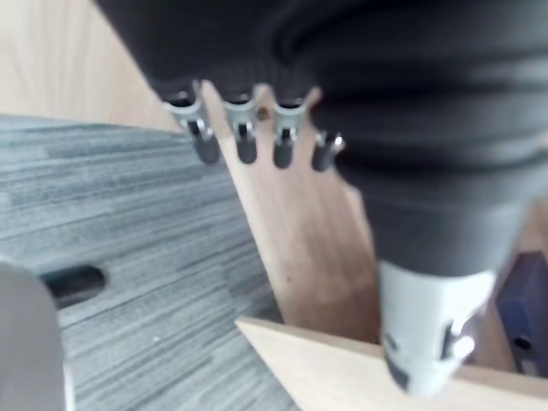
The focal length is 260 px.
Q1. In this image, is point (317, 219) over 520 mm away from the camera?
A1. yes

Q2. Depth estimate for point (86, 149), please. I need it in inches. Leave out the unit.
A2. 21.1

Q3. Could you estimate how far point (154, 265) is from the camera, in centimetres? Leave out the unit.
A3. 56.0

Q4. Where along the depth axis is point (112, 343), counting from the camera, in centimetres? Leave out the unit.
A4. 49.2

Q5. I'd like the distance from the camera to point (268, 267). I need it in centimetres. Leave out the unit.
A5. 69.7

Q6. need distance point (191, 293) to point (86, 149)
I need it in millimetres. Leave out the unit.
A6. 373

